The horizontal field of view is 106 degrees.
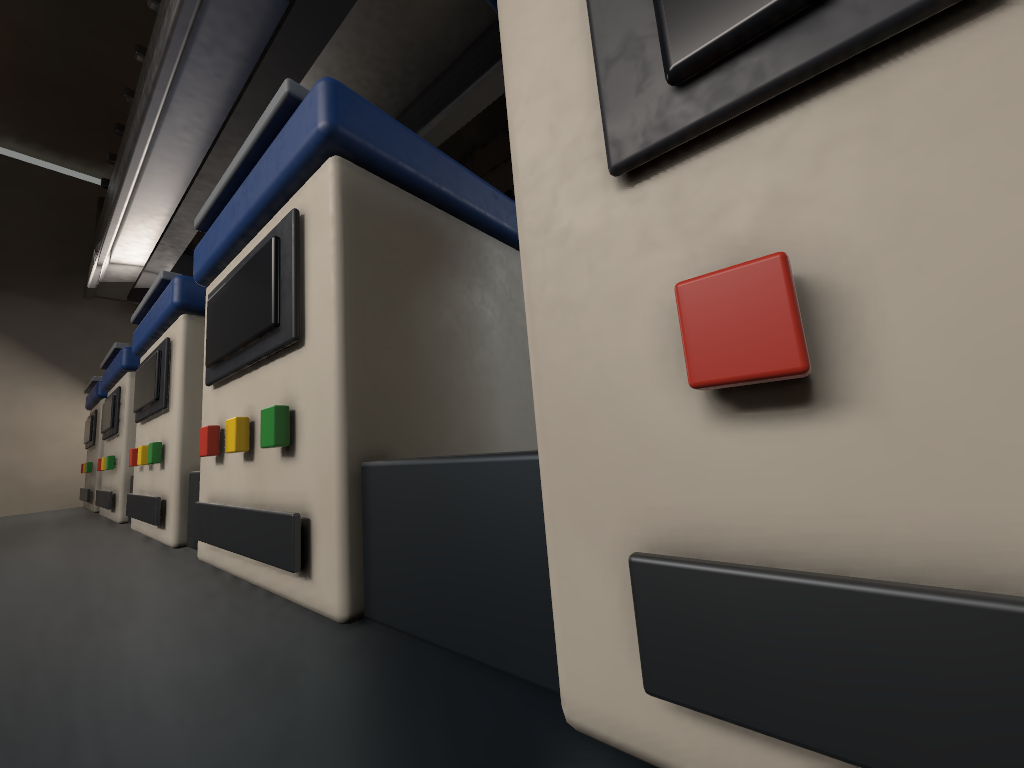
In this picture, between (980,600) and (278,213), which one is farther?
(278,213)

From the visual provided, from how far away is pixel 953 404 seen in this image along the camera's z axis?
0.22m

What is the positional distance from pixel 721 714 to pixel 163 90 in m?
3.09

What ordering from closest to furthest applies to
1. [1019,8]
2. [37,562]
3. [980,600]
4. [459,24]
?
[980,600]
[1019,8]
[37,562]
[459,24]

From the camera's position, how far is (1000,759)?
0.18m

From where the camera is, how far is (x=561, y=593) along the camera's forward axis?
14.50 inches

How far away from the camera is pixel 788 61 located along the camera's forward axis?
262mm

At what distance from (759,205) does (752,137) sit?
54mm

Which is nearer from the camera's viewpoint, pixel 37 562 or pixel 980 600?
pixel 980 600

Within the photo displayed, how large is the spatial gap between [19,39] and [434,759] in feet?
19.75

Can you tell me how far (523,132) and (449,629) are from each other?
0.62 meters

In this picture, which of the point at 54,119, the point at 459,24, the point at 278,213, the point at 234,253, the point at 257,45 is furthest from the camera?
the point at 54,119

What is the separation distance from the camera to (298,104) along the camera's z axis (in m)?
0.79

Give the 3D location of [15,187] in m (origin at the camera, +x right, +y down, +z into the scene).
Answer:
(-5.411, -2.142, 4.217)

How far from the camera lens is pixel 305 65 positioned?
1.91 m

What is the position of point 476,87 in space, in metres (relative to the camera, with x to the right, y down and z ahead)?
(-0.239, -1.994, 2.602)

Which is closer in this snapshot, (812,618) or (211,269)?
(812,618)

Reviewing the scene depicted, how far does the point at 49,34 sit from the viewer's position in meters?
3.27

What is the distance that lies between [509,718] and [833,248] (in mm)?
495

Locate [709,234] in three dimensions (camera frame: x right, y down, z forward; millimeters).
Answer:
(156, -118, 305)

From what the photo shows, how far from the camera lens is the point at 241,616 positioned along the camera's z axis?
2.309 ft

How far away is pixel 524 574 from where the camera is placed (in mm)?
445

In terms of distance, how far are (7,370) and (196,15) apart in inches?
185.61
